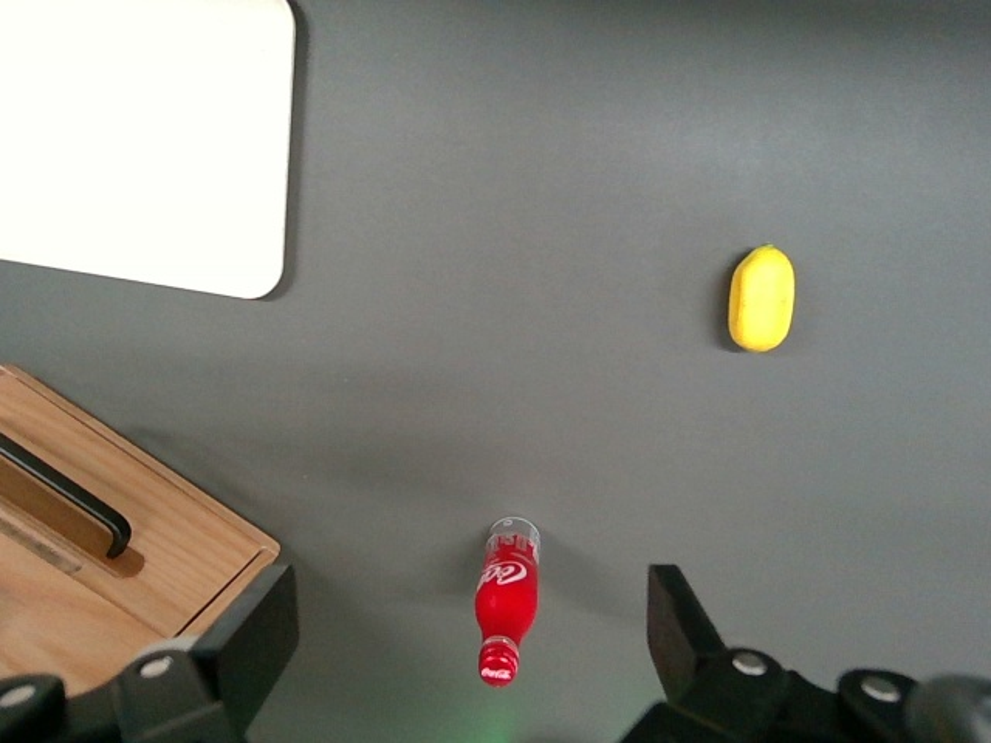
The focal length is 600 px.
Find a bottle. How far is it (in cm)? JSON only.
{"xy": [507, 587], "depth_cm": 48.3}
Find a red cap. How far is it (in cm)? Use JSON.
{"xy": [500, 653], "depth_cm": 42.7}
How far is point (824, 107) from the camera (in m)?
0.48
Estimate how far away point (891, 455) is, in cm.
54.8
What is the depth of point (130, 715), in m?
0.09
